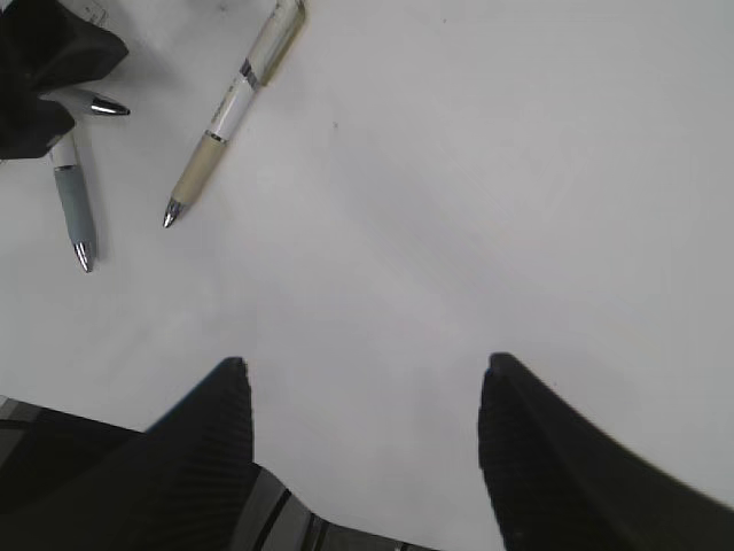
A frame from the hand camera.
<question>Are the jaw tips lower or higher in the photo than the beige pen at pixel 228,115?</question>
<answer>lower</answer>
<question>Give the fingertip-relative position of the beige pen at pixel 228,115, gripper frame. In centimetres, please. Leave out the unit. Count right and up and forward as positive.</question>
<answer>(-6.5, 1.9, 19.2)</answer>
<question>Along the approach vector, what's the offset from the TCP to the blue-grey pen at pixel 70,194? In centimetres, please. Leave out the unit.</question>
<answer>18.3</answer>
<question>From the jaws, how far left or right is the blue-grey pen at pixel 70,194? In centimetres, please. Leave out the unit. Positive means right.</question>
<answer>-14.7</answer>
